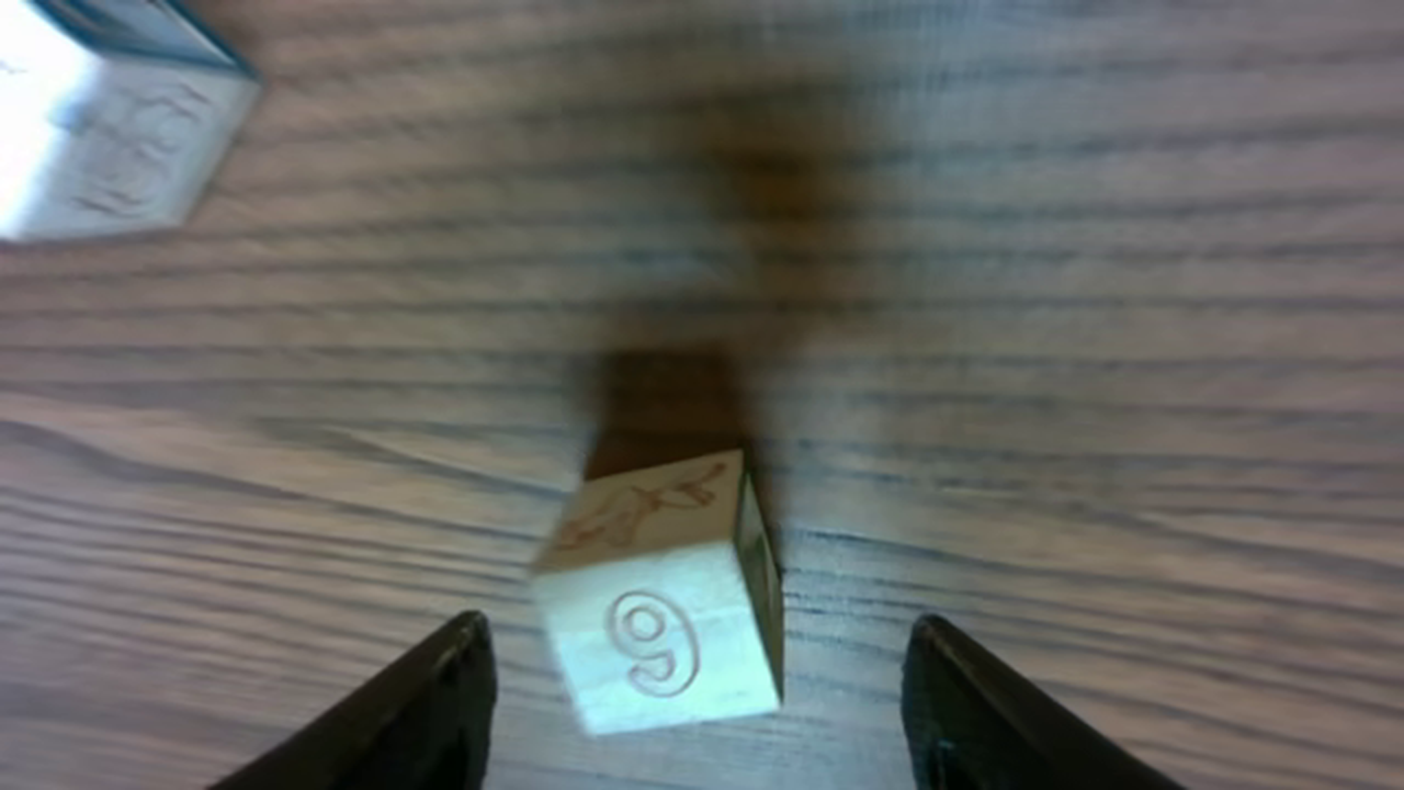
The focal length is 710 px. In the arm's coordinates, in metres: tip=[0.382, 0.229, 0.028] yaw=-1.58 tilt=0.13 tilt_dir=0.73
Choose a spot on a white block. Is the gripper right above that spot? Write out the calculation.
White block: pixel (654, 580)
Going straight down, the gripper lands at: (697, 632)
Offset right in the picture ≈ -0.006 m
Offset up in the picture ≈ 0.008 m
Picture right, in the arm's axes = (cos(yaw), sin(yaw)) = (cos(-1.58), sin(-1.58)) = (-0.009, -1.000)
Picture up, in the arm's axes = (-sin(yaw), cos(yaw)) = (1.000, -0.009)
Move = offset right · picture right + offset up · picture up = -0.006 · (-0.009, -1.000) + 0.008 · (1.000, -0.009) = (0.008, 0.006) m
Target = tip + move = (0.382, 0.229) + (0.008, 0.006) = (0.390, 0.235) m
Length of the move = √(0.008² + 0.006²) = 0.010 m
Lined up (within 0.02 m)? 0.010 < 0.02, so yes
